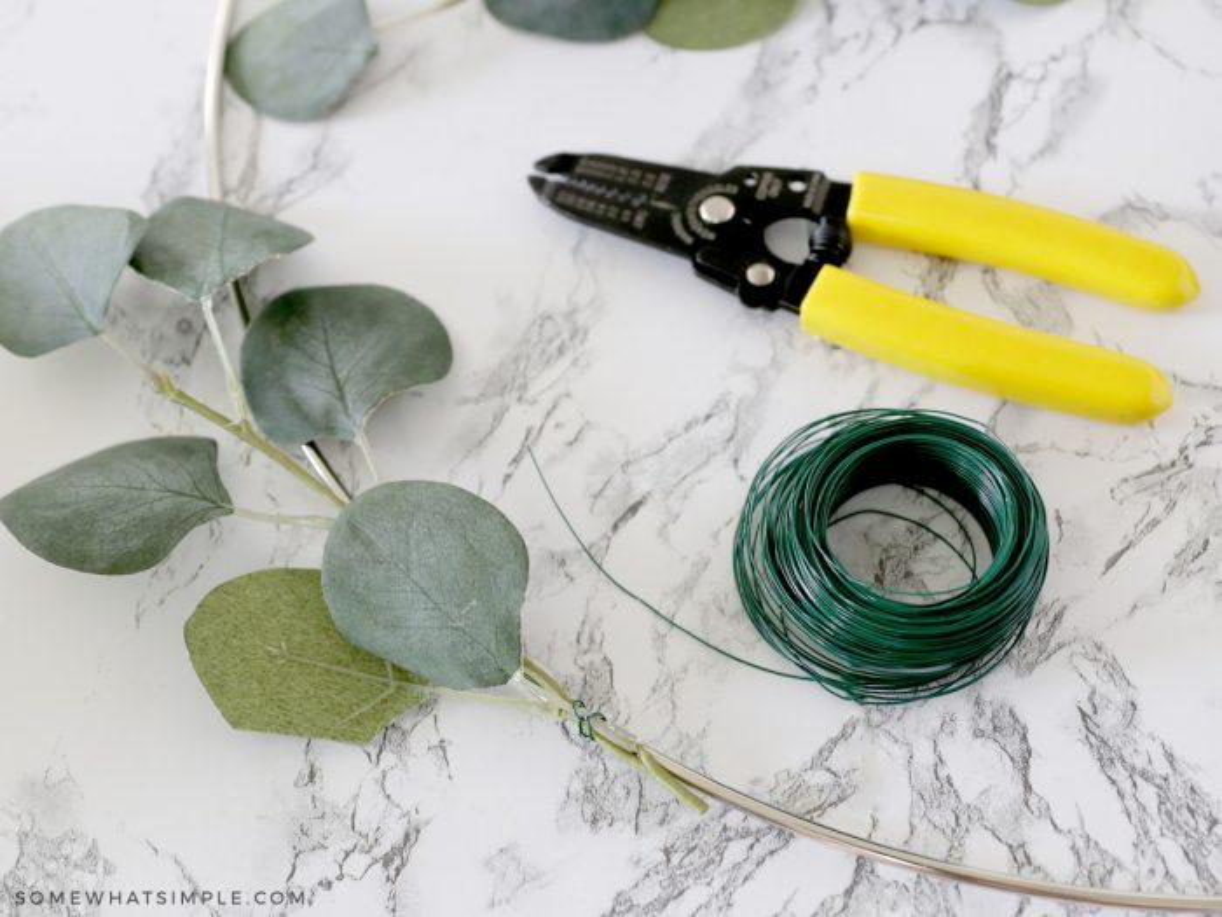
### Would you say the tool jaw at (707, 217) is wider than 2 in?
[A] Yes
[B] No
B

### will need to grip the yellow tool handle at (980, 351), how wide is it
0.7 in.

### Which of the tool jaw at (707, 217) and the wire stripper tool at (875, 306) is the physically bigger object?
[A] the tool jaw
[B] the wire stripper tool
B

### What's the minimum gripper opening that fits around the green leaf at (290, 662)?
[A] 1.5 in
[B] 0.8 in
A

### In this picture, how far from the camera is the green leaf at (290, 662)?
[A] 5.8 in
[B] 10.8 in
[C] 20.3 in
C

